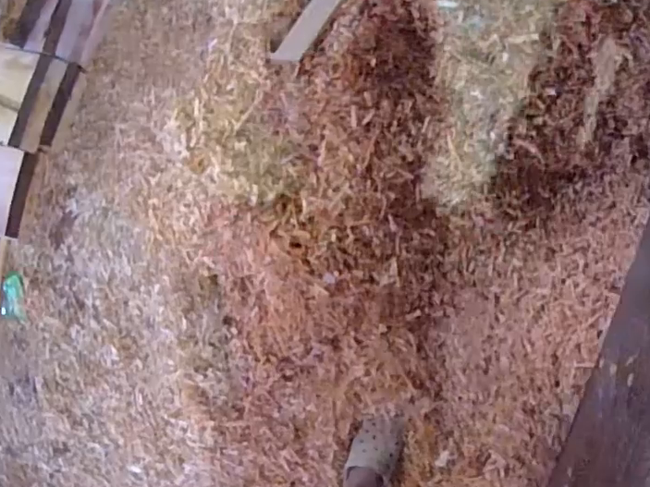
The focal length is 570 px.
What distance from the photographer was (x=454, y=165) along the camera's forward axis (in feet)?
2.78

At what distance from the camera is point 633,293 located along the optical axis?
0.54 meters

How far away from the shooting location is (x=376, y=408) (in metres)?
1.10

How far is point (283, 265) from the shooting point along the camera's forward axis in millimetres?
978

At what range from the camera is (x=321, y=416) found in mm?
1178

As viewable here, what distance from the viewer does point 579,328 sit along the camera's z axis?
2.534ft

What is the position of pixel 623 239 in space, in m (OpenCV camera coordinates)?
(0.464, -0.014, 0.809)

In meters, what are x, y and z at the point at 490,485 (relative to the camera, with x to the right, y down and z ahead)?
(0.290, 0.450, 0.957)

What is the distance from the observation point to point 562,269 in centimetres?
83.4

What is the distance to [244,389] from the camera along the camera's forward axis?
1.17 m

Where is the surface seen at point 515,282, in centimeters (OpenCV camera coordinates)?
(31.3, 6.3, 90.2)

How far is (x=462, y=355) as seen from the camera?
101.4 cm
